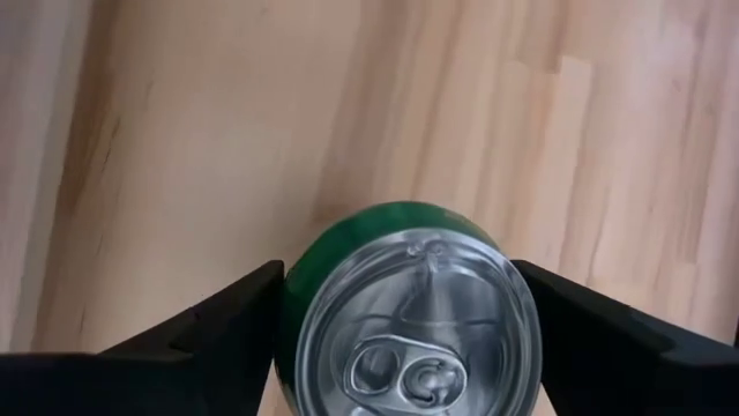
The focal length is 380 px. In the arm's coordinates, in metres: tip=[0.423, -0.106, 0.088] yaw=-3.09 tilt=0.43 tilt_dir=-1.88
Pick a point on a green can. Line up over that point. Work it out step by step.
Green can: at (409, 340)
Where the gripper would land: (403, 273)
Offset right in the picture ≈ -0.008 m
Offset up in the picture ≈ -0.010 m
Picture right, in the arm's axes = (cos(yaw), sin(yaw)) = (cos(-3.09), sin(-3.09)) = (-0.999, -0.052)
Picture up, in the arm's axes = (-sin(yaw), cos(yaw)) = (0.052, -0.999)
Move = offset right * picture right + offset up * picture up = -0.008 * (-0.999, -0.052) + (-0.010) * (0.052, -0.999) = (0.007, 0.010) m
New position = tip + move = (0.423, -0.106) + (0.007, 0.010) = (0.430, -0.096) m
Distance to move = sqrt(0.007^2 + 0.010^2) = 0.012 m
Already lined up (within 0.02 m)? 0.012 < 0.02, so yes
